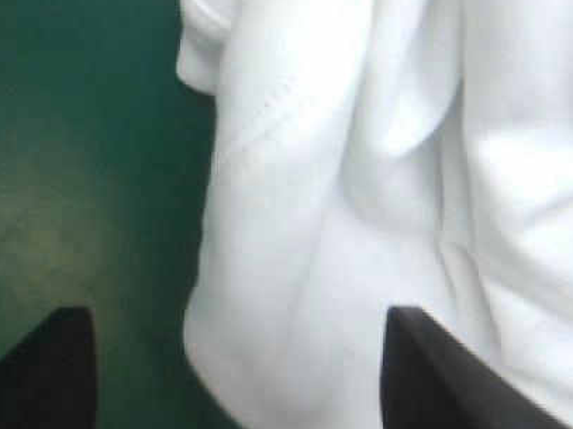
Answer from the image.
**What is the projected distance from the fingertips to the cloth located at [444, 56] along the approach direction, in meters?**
About 0.035 meters

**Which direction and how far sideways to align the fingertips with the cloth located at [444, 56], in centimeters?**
4.0 centimeters right

